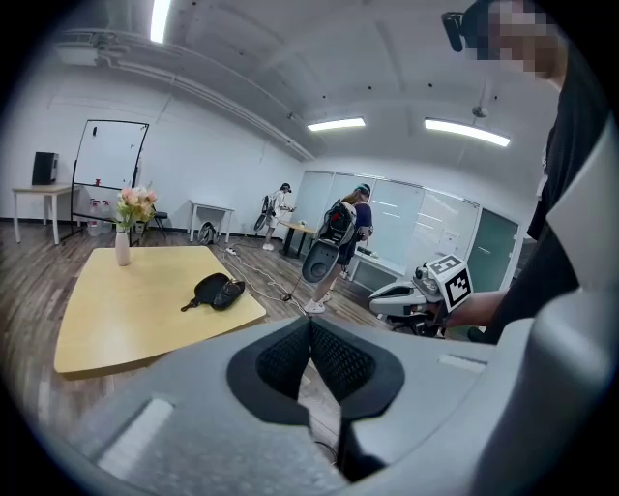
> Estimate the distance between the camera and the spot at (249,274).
Roughly 2.14 m
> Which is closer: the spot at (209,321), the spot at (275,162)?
The spot at (209,321)
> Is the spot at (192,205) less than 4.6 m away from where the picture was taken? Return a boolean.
True
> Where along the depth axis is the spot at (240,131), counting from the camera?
Roughly 2.77 m
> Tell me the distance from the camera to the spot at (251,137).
Roughly 3.03 m
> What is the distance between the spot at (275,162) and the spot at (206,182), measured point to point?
Roughly 1.94 m
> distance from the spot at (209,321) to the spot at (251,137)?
Roughly 4.15 m
